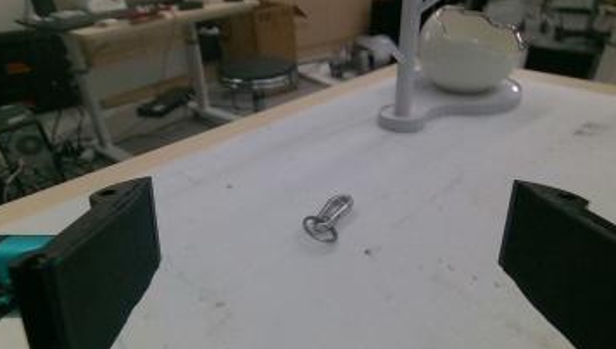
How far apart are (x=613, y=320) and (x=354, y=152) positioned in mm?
353

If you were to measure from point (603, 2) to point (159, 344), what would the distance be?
178.04 inches

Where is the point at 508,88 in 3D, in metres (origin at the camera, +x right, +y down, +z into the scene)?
(0.280, -0.120, 0.536)

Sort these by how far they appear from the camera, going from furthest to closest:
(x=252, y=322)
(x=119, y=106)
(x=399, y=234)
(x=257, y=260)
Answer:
(x=119, y=106) → (x=399, y=234) → (x=257, y=260) → (x=252, y=322)

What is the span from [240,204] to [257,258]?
74mm

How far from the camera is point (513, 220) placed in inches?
3.82

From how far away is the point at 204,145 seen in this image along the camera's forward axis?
0.478 meters

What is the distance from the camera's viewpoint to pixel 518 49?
0.495 m

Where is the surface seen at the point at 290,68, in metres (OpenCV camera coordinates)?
(-0.064, -0.385, 1.353)

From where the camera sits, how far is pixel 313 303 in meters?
0.240

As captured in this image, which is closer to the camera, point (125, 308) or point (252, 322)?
point (125, 308)

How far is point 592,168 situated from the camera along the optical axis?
0.384 m

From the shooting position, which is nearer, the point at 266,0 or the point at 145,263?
the point at 145,263

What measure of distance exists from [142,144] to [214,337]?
176.8 centimetres

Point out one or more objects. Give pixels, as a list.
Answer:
- key ring (328, 220)

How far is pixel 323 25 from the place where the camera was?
297.9 centimetres

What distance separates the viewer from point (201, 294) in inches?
9.62

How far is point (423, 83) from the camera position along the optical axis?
0.569 metres
